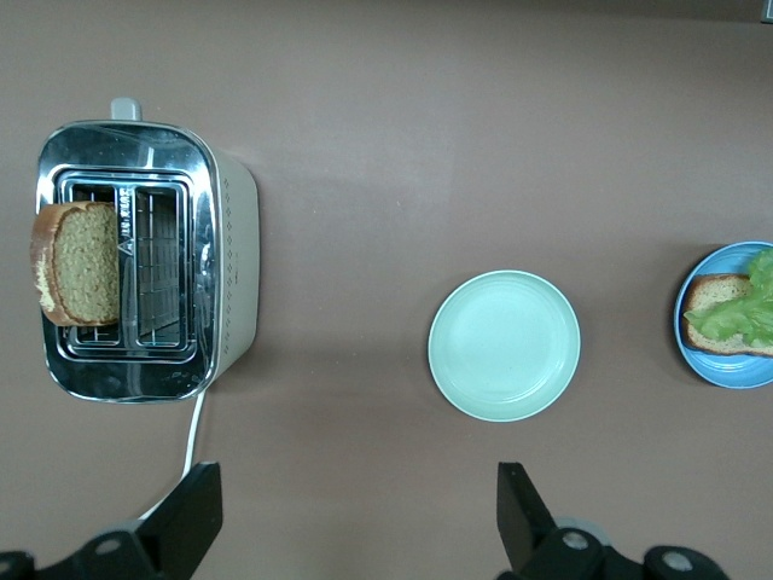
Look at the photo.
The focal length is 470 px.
**Question:** You're looking through the wrist camera. How would you move to aim straight at the slice @ (74, 248)?
**Answer:** 246 millimetres left and 81 millimetres up.

**Question:** How much reach is still needed along the approach axis to get level with the toaster @ (184, 199)?
**Answer:** Approximately 247 millimetres.

**Question:** Tell me whether the toaster @ (184, 199) sits left of the fingers.
**Answer:** Yes.

**Question:** find the forward offset of the slice @ (74, 248) from the fingertips along the approach axis
**Answer:** Approximately 219 millimetres.

